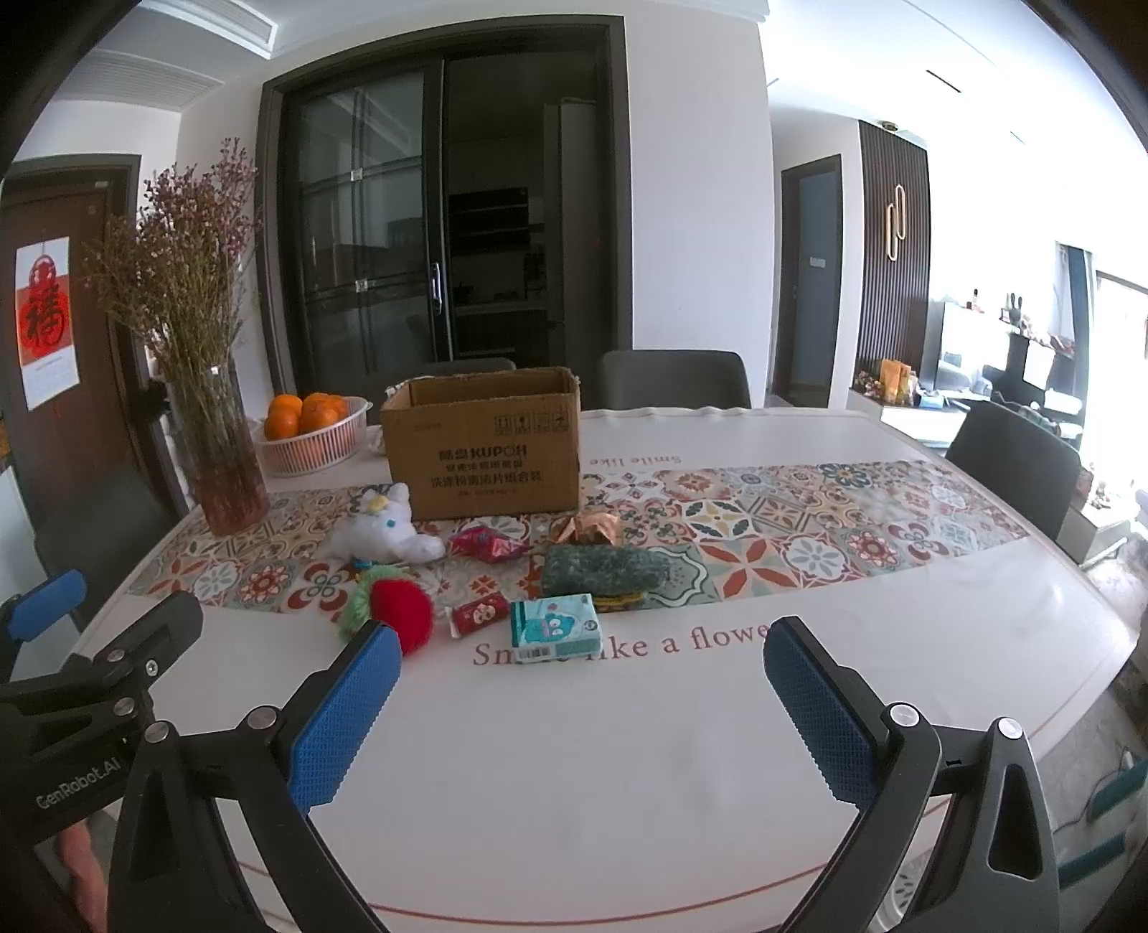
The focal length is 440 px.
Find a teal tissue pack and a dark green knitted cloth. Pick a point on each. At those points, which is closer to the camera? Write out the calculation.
Teal tissue pack: at (560, 626), depth: about 34.6 cm
Dark green knitted cloth: at (575, 568), depth: about 42.1 cm
Depths: 34.6 < 42.1
Answer: teal tissue pack
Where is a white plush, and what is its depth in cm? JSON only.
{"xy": [380, 536], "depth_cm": 43.2}
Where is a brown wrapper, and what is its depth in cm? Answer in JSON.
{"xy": [587, 526], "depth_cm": 47.0}
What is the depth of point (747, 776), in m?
0.244
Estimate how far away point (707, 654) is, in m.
0.348
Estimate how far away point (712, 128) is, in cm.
123.3
